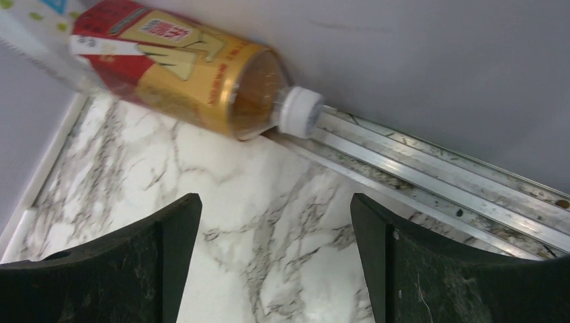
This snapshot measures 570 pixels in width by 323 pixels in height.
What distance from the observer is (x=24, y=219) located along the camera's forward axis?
283 millimetres

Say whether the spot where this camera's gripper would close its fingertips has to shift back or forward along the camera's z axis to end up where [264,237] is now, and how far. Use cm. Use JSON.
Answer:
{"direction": "forward", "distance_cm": 5.8}

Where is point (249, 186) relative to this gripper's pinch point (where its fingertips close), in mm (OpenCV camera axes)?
(-22, -1, 68)

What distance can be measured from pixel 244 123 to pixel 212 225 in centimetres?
8.7

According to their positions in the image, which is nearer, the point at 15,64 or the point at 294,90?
the point at 294,90

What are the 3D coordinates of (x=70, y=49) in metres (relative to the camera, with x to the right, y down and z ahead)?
(-0.154, -0.081, 0.205)

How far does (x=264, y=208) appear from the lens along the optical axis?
211 millimetres

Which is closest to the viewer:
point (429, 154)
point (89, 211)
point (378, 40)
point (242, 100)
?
point (378, 40)

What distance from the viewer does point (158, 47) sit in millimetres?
182

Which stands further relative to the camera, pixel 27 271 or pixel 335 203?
pixel 335 203

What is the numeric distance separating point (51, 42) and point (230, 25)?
14.0 cm

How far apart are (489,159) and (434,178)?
4.7cm

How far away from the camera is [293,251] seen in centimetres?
20.0

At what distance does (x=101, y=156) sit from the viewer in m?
0.265

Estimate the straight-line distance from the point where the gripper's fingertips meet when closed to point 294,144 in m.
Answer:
0.074

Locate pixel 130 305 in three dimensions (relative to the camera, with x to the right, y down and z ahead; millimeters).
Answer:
(-45, 41, 83)

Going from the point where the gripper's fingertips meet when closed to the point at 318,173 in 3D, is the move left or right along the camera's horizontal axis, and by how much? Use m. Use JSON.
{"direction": "right", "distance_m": 0.029}

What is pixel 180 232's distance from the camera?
12.2cm

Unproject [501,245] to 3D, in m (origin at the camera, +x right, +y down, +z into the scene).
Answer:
(0.130, 0.050, 0.174)

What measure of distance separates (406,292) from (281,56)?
0.163 m

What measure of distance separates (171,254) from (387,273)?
3.16 inches

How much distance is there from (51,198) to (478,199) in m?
0.362

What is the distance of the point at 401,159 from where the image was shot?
23.3 cm

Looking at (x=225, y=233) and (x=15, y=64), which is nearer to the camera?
(x=225, y=233)

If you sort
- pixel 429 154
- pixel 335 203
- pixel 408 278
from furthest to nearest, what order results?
pixel 429 154, pixel 335 203, pixel 408 278

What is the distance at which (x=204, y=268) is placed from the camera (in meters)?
0.217

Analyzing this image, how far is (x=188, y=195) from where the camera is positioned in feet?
0.470
